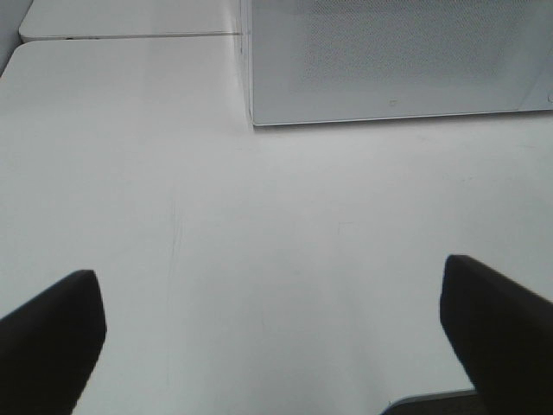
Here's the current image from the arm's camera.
Is point column 524, row 194 less than 100 cm from the camera? (Y/N)
Y
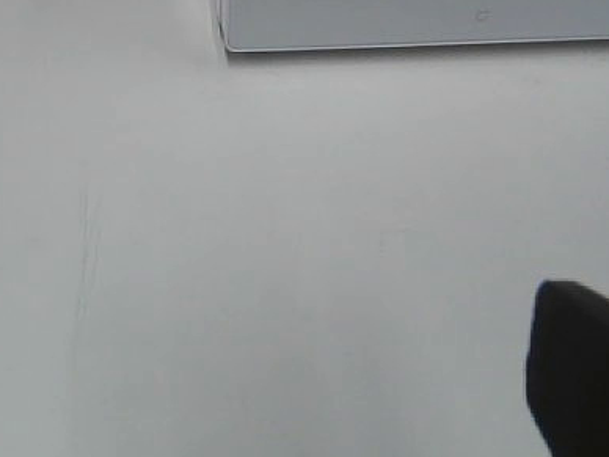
Is point column 463, row 286 less than 20 cm from the camera? (Y/N)
N
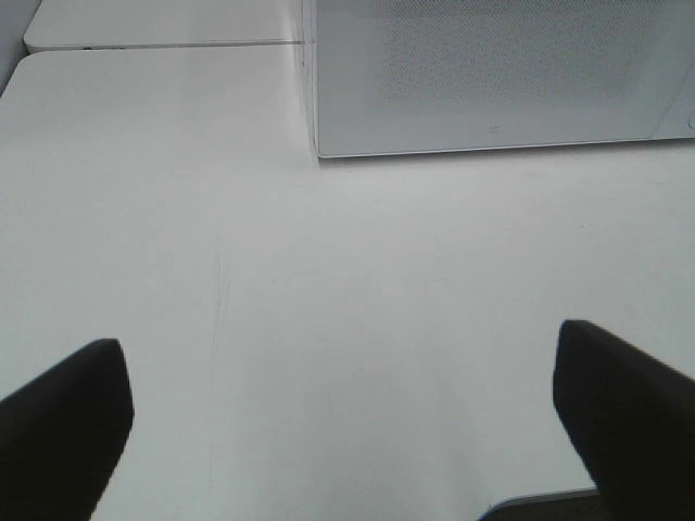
Is point column 454, row 469 less than 20 cm from the camera? (Y/N)
N
